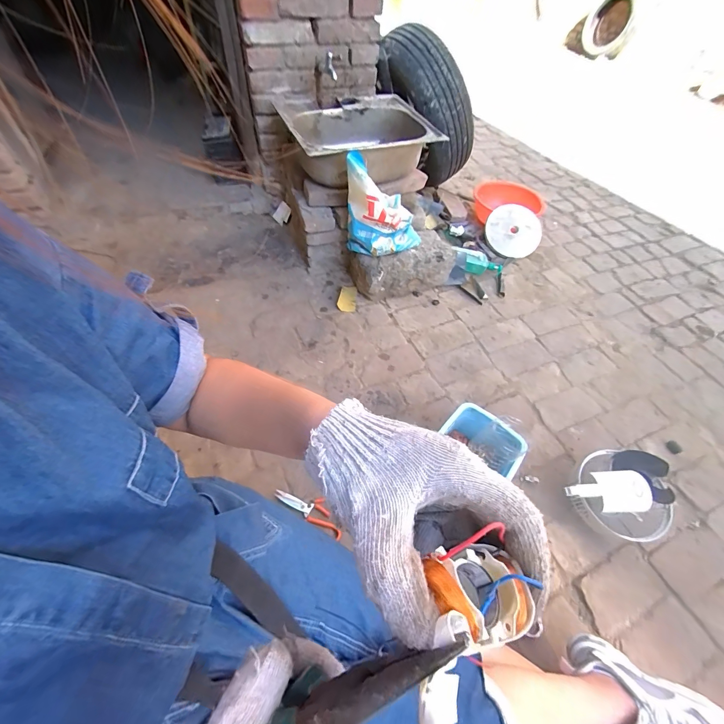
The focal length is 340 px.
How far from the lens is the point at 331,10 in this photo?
113.8cm

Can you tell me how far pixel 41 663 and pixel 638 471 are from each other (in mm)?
1113

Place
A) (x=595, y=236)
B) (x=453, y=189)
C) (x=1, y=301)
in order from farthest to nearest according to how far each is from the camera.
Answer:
(x=453, y=189) > (x=595, y=236) > (x=1, y=301)

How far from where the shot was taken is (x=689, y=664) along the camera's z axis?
709 millimetres

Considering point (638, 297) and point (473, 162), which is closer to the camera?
point (638, 297)

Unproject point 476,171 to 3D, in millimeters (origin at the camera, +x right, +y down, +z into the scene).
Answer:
(715, -1192, 2101)

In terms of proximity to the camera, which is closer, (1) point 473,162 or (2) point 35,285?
(2) point 35,285

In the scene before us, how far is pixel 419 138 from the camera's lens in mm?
1151

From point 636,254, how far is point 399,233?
124.0 cm

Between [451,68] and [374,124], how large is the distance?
37.2cm

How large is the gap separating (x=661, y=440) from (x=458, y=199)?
1.418 m

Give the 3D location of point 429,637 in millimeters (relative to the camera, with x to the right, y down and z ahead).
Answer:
(27, 109, 133)

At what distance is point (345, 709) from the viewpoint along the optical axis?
135mm

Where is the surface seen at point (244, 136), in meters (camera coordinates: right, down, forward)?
(-0.499, -0.959, 1.431)

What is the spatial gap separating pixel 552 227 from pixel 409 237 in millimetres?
958

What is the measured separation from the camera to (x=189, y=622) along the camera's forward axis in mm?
261

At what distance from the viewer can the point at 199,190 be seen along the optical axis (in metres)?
1.544

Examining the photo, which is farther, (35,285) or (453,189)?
(453,189)

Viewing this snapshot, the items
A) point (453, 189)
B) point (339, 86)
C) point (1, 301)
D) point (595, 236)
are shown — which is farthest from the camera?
point (453, 189)

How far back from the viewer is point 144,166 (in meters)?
1.591

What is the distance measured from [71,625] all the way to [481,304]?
1404 millimetres

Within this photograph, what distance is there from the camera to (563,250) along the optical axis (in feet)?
5.227

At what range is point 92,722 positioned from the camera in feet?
0.653
